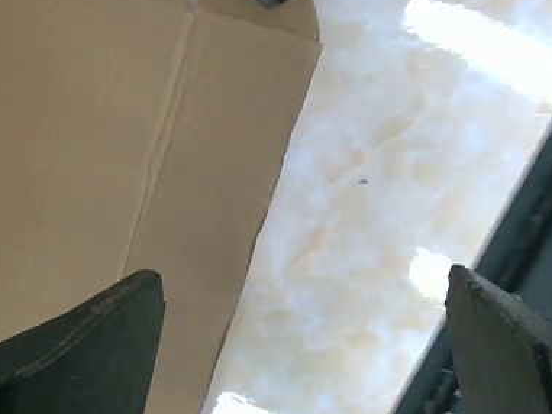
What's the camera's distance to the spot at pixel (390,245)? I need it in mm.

Approximately 237 mm.

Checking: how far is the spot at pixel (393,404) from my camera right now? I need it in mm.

It's roughly 241 mm from the lens.

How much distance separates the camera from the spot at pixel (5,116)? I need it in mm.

Close to 237 mm.

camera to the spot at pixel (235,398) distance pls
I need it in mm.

Its depth is about 248 mm.

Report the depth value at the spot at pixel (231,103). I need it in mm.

Roughly 220 mm from the viewpoint.

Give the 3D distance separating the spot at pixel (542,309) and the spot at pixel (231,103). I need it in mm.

My estimate is 153 mm.

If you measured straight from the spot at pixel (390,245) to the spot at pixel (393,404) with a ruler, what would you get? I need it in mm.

They're about 69 mm apart.

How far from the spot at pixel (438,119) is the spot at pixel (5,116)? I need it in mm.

roughly 178 mm

